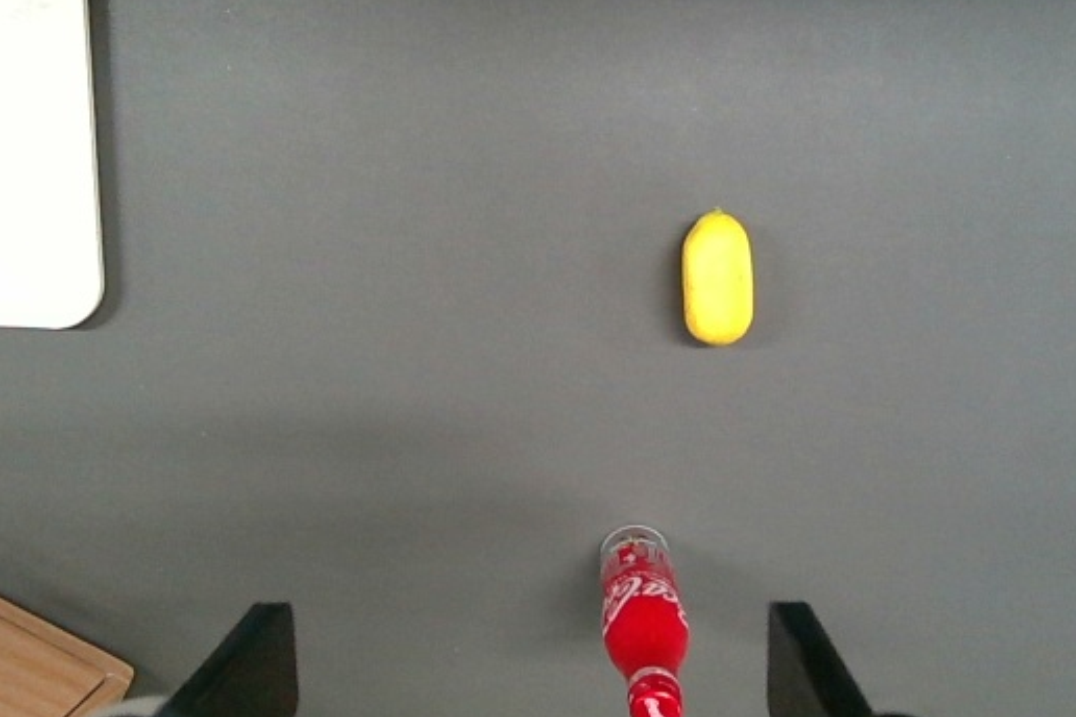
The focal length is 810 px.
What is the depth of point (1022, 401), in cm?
57.7
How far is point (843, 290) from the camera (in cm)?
56.3
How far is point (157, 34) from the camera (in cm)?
53.1
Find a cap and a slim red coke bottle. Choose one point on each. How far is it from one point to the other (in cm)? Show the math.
Cap: pixel (653, 690), depth ≈ 41.6 cm
Slim red coke bottle: pixel (643, 617), depth ≈ 47.3 cm
Gap in the image plane ≈ 1.9 cm
Depth gap = 47.3 − 41.6 = 5.7 cm
Total distance = √(gap in the image plane² + depth gap²) = √(1.9² + 5.7²) = 6.0 cm
